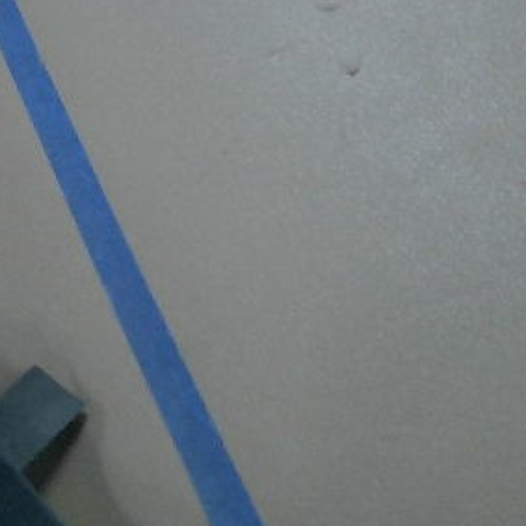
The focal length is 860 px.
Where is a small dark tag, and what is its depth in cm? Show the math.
Location: (32, 415)
Endpoints: (4, 456), (66, 389)
Span in pixels = √((66 - 4)² + (456 - 389)²) = 91 px
Actual span ≈ 2.1 cm
Depth = focal length · actual span / span in pixels = 860 · 2.1 / 91 = 19.8 cm
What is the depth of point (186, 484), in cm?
18.6
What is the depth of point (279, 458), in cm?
18.2
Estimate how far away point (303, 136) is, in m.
0.21
